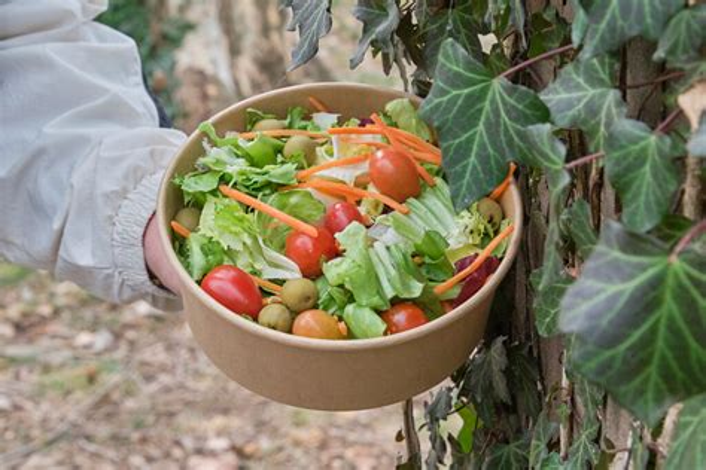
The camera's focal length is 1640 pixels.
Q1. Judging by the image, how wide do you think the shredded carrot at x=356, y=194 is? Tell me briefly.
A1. Around 0.4 cm, I'd say.

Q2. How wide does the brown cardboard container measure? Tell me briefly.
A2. 15.3 cm or so.

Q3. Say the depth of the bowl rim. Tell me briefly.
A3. 70.2 cm from the camera.

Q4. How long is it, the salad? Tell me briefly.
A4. That's around 15.0 cm.

